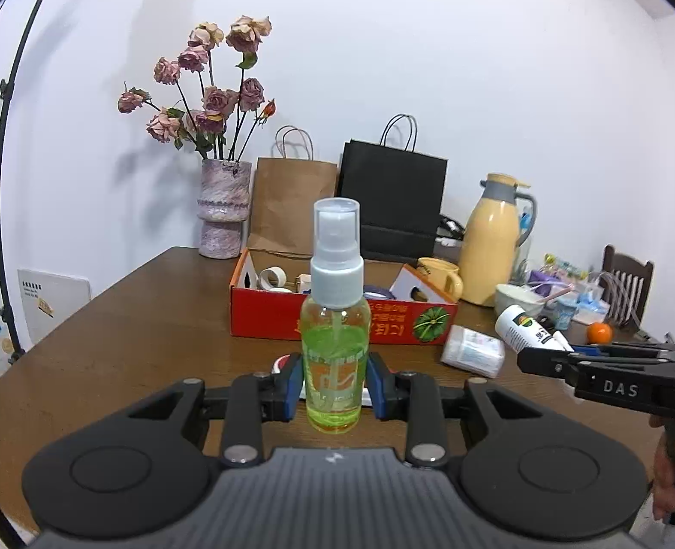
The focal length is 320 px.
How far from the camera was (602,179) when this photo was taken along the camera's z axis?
899 mm

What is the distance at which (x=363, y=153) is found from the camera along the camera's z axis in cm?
71.9

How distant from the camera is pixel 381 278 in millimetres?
669

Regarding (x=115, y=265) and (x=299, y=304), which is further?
(x=115, y=265)

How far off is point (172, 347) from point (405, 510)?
386 mm

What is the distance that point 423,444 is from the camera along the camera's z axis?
0.062 meters

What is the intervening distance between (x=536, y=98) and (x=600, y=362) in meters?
1.059

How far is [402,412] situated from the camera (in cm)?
10.1

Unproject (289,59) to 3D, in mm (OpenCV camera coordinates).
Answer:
(-128, -580, 719)

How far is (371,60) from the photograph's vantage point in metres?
0.739

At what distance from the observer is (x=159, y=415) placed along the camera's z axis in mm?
77

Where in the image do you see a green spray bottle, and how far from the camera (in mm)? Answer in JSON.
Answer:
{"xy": [336, 338], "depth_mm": 126}

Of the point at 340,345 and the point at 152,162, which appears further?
the point at 152,162

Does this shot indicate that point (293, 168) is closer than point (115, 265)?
Yes

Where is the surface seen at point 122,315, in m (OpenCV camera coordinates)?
(-0.324, 0.060, 0.402)

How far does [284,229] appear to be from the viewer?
784 millimetres

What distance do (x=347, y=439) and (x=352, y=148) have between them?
2.082 feet

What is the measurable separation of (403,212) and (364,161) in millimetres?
155
